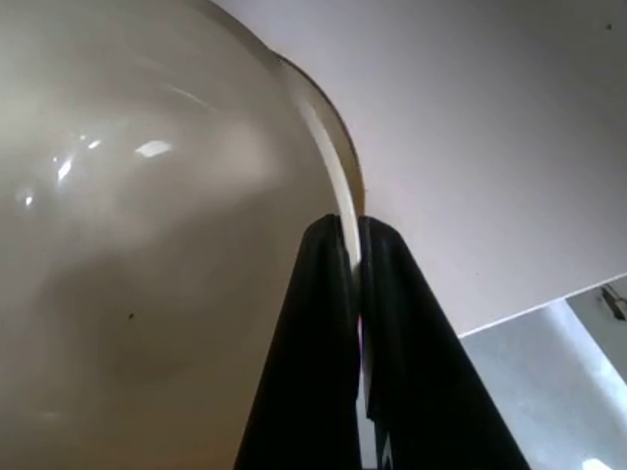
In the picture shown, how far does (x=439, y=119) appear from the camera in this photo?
204 millimetres

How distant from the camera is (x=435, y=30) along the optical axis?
0.202m

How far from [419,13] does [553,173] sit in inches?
3.28

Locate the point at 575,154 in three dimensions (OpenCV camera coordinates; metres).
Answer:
(0.102, -0.031, 0.195)

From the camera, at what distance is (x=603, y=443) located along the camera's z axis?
0.549 m

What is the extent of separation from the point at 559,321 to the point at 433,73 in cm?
47.3

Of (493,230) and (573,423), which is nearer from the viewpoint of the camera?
(493,230)

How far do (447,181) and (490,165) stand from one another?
18 mm

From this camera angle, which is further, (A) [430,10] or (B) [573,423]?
(B) [573,423]

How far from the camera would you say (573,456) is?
21.76 inches

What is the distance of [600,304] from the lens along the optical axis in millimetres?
408

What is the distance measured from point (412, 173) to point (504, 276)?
0.055 m

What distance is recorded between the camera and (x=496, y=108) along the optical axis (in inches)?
7.85

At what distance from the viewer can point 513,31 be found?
0.197 meters

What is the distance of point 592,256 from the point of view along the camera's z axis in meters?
0.194

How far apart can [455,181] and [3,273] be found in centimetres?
16.7

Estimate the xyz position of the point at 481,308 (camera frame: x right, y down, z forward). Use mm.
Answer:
(67, 30, 201)

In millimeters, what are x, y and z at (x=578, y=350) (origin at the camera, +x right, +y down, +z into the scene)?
(302, 132, 569)

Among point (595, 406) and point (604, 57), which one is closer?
point (604, 57)

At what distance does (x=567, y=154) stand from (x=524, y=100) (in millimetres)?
27

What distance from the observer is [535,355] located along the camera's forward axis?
57.8 centimetres
